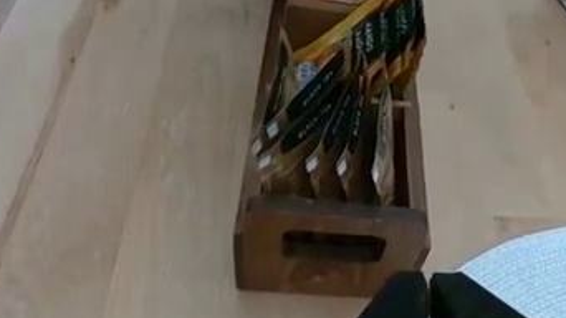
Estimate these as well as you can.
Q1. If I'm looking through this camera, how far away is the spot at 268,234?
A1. roughly 0.214 metres

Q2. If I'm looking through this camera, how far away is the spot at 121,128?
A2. roughly 0.303 metres

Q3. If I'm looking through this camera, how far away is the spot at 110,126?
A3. roughly 0.303 metres

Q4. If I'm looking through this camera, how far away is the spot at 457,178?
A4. roughly 0.289 metres

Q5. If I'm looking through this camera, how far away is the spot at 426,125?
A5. roughly 0.316 metres

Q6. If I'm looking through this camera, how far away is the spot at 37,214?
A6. roughly 0.266 metres

